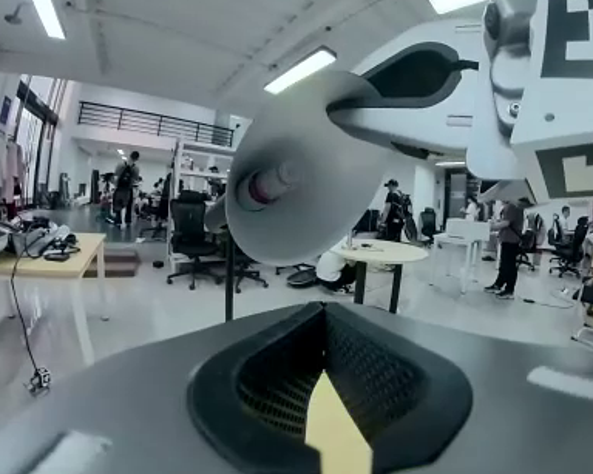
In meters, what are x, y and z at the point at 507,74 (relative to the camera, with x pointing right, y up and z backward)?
(0.084, 0.062, -0.056)

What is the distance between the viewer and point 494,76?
2.39 inches

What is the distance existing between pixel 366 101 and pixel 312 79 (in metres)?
0.038

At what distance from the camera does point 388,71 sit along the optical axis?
11.4cm

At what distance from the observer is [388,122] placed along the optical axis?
0.374 ft

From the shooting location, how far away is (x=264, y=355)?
0.255 ft

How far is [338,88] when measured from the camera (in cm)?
12.6

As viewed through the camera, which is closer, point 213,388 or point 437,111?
point 213,388

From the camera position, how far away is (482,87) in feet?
0.242

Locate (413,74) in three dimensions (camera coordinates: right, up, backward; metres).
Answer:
(0.073, 0.100, -0.112)

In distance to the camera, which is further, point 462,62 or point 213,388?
point 462,62

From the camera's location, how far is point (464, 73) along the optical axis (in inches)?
3.23

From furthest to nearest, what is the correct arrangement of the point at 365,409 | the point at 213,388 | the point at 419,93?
the point at 419,93 > the point at 365,409 > the point at 213,388

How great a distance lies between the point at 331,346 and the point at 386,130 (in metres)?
0.117

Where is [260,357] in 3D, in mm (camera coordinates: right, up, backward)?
(-12, -40, -76)

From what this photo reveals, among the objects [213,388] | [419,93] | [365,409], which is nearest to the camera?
[213,388]

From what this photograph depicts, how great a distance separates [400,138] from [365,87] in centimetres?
4.4

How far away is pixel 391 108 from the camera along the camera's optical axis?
0.369ft

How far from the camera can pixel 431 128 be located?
0.098 m

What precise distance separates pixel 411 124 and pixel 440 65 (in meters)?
0.043

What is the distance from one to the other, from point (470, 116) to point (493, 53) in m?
0.032

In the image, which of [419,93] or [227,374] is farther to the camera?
[419,93]

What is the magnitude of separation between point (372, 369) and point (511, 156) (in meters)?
0.103
